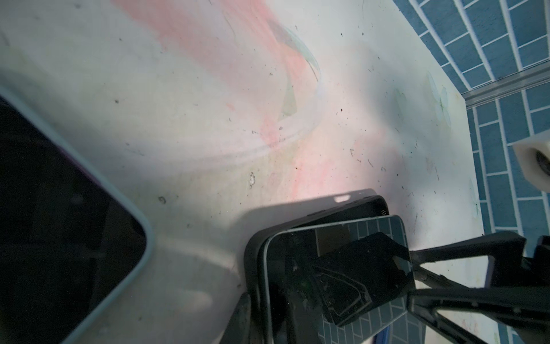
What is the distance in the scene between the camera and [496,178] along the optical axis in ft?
1.57

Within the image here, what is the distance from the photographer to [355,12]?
0.688 feet

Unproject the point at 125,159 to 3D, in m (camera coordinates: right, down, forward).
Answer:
(-0.058, -0.011, 0.079)

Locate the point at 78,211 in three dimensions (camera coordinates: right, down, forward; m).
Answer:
(-0.062, 0.007, 0.063)

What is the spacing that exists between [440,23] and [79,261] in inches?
21.88

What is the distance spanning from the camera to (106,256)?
0.214ft

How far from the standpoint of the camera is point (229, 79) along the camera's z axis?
0.11 meters

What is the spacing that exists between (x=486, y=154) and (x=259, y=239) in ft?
2.31

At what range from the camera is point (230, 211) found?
4.01 inches

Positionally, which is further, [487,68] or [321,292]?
[487,68]

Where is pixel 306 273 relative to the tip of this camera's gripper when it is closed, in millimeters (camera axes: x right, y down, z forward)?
(21, -8, 10)

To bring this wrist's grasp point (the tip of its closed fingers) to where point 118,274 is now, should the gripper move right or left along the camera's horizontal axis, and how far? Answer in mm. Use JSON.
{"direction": "left", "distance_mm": 51}

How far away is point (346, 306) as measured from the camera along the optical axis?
0.11 m

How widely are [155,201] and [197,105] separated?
49 mm

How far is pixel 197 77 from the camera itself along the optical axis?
0.331ft

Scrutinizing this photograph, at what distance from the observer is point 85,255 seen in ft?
0.20

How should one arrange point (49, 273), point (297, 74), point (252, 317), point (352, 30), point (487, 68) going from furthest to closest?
point (487, 68) → point (352, 30) → point (297, 74) → point (252, 317) → point (49, 273)

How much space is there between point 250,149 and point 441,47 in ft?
1.72

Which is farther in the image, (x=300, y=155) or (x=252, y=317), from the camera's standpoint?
(x=300, y=155)

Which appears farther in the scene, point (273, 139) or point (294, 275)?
point (273, 139)

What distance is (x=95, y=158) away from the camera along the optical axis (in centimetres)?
7.4

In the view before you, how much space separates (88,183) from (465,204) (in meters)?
0.54

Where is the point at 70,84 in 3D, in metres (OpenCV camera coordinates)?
(-0.074, -0.037, 0.073)

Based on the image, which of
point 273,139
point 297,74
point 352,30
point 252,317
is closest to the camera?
point 252,317

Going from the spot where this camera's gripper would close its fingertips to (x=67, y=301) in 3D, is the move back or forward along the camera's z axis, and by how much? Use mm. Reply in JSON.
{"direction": "back", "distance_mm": 35}

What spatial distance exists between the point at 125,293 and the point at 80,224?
0.100ft

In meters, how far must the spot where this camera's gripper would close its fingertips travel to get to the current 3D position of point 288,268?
0.02
